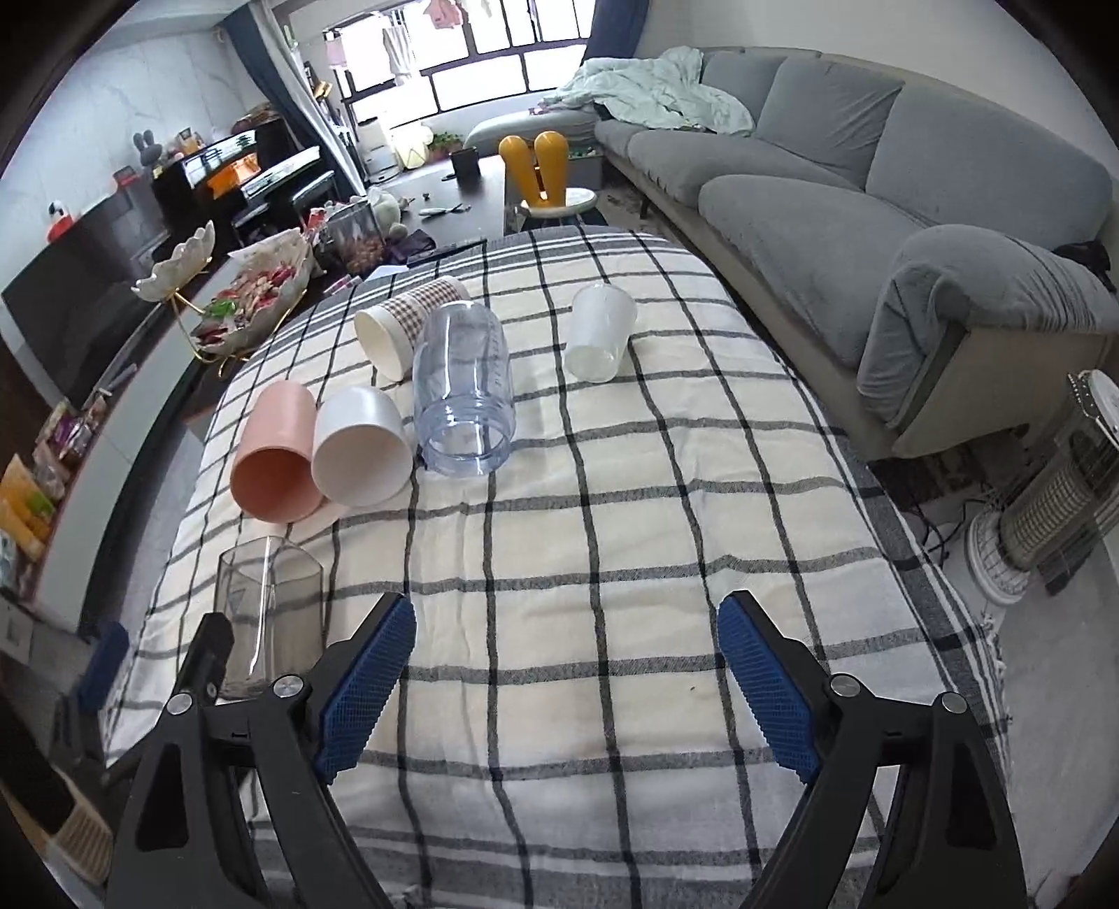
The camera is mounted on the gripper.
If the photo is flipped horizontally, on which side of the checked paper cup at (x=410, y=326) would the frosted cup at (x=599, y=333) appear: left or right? Left.
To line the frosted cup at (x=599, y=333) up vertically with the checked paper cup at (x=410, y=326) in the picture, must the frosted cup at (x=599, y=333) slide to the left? Yes.
